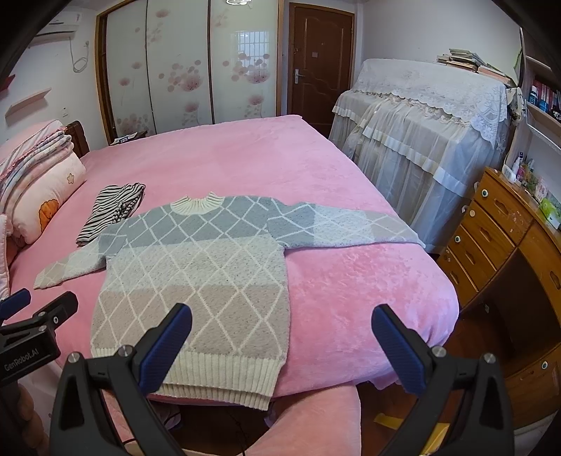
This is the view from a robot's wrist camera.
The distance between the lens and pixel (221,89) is 175 centimetres.
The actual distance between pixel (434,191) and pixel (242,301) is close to 102 centimetres.
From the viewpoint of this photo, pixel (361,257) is 45 centimetres away.
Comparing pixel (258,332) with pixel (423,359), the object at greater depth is pixel (258,332).
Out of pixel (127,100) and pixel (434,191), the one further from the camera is pixel (127,100).
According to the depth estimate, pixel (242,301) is 37 centimetres from the camera.
